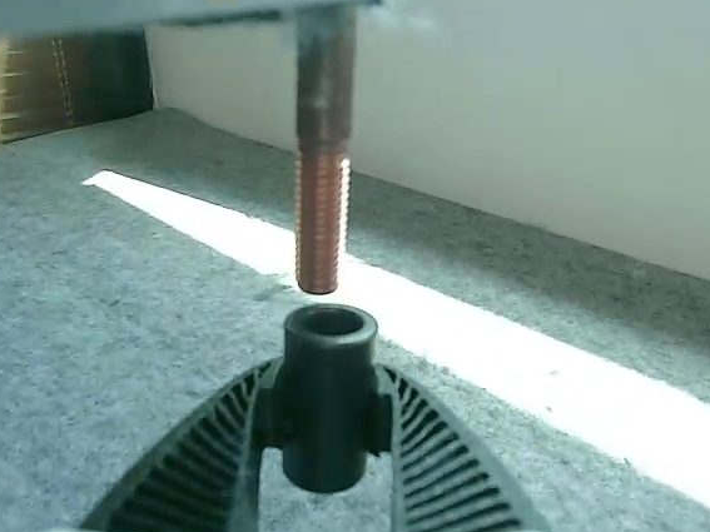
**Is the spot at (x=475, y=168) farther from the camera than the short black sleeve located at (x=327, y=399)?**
Yes

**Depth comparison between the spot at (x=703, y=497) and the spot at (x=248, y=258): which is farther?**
spot at (x=248, y=258)

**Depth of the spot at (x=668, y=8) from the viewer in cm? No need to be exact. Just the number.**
37

